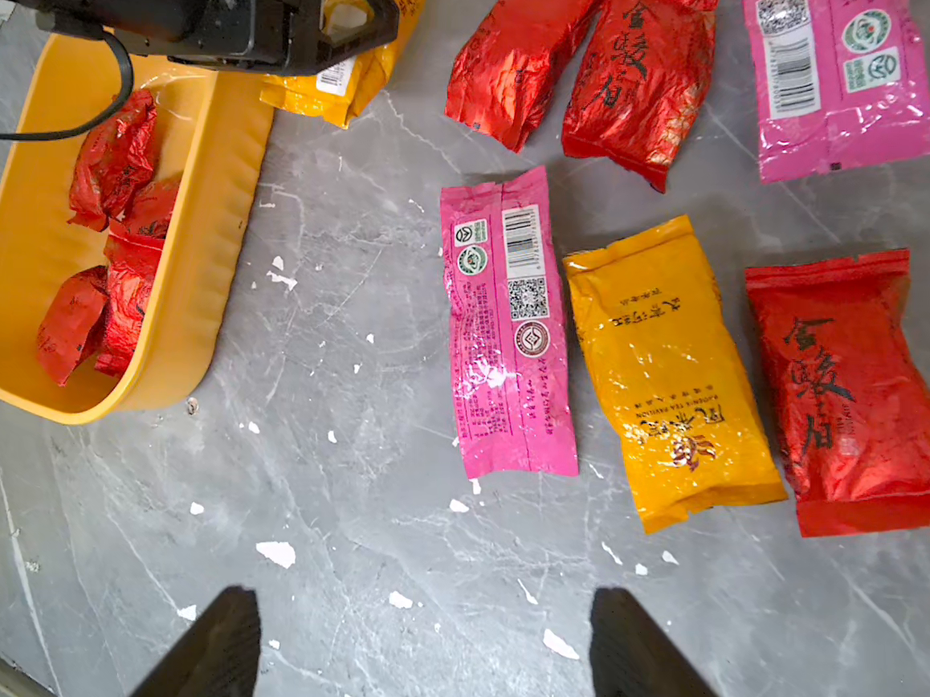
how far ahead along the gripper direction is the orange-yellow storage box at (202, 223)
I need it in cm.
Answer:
about 23.2 cm
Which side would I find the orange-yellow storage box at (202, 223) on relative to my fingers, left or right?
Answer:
left
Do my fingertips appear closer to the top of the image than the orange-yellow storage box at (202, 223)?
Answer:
no
